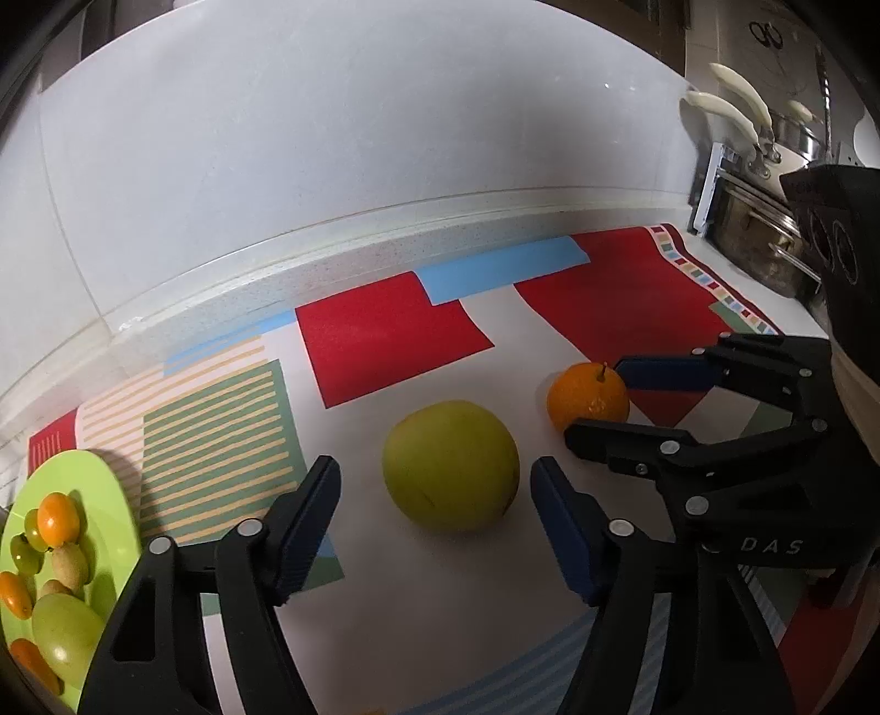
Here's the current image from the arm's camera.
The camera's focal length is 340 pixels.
Q: Moving from the orange at (588,390) to the large green fruit at (450,462), does the horizontal pixel coordinate increase?
A: no
Q: Looking through the camera, which side of the large green fruit at (450,462) does the orange at (588,390) sit on, left or right?
A: right
